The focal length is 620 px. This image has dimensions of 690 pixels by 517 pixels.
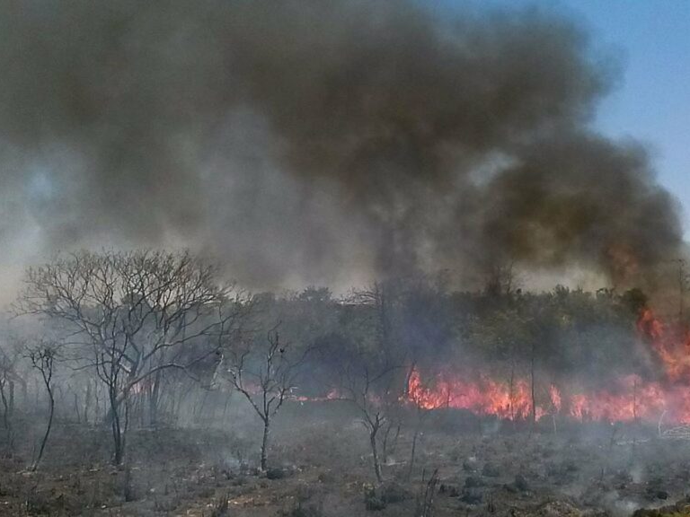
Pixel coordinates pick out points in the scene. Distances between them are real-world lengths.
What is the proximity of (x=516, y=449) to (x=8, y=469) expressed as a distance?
71.8 ft

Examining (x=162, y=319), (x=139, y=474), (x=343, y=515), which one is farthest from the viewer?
(x=162, y=319)

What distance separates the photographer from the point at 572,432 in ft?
123

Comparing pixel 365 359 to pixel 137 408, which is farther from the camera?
pixel 365 359

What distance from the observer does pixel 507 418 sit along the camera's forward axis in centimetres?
4056

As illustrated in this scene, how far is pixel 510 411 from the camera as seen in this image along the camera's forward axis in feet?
136

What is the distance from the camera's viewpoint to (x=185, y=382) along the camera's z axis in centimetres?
4673

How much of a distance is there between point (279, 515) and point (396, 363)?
3198 cm

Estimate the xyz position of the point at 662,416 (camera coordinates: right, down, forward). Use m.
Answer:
(18.39, 9.20, 35.26)

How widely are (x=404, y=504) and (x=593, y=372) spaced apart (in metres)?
28.0

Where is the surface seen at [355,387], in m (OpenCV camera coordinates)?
(0.75, 9.22, 44.25)

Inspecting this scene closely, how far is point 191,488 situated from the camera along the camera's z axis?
787 inches

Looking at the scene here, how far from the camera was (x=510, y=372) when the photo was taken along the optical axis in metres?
44.7

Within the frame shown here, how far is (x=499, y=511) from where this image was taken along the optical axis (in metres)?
16.4

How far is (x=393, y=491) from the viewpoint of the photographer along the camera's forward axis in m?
18.3

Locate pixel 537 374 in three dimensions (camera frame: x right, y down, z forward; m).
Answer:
(13.82, 8.36, 43.97)

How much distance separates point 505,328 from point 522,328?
1205mm

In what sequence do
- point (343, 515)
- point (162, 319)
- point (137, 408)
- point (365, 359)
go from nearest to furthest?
point (343, 515)
point (162, 319)
point (137, 408)
point (365, 359)

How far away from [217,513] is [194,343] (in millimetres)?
27945

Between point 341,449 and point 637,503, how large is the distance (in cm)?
1655

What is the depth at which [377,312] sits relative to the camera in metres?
51.5

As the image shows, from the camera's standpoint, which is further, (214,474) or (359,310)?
(359,310)
